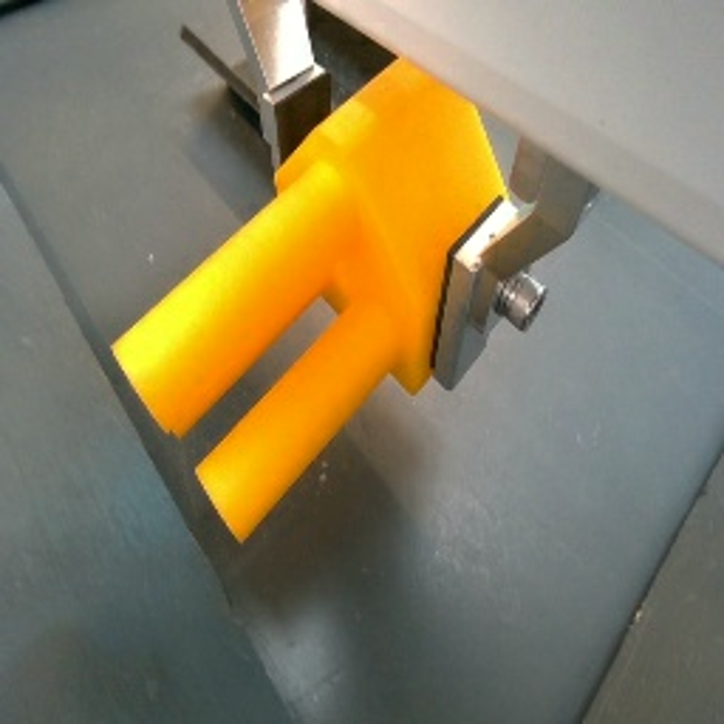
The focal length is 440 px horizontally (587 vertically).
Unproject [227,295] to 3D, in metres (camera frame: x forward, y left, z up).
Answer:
(0.113, 0.032, 0.013)

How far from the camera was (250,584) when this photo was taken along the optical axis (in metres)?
0.17

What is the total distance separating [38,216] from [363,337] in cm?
22.3

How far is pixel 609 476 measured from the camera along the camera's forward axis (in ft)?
0.61

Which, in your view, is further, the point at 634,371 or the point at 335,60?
the point at 335,60

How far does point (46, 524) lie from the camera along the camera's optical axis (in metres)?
0.13

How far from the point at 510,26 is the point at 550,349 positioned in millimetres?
170

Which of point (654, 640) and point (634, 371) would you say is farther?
point (634, 371)

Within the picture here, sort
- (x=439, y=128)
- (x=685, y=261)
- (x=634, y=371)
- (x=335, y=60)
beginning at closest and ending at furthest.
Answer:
(x=439, y=128) < (x=634, y=371) < (x=685, y=261) < (x=335, y=60)

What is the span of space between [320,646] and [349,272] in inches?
3.91

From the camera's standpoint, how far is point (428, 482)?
0.18m

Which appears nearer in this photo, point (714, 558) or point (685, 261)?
point (714, 558)

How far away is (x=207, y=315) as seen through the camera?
11.2 cm

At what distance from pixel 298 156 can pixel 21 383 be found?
0.398ft

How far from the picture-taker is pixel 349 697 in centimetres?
15.0

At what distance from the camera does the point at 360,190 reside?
0.12 meters

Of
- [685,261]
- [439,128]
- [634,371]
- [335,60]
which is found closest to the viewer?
[439,128]

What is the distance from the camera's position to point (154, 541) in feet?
0.49

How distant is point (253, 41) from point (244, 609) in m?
0.15

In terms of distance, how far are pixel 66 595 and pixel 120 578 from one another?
1.5 centimetres

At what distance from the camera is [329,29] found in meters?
0.31

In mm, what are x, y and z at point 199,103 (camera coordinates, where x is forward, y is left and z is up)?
(298, 105, 132)

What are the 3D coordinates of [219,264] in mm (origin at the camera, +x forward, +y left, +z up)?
(116, 35, 19)
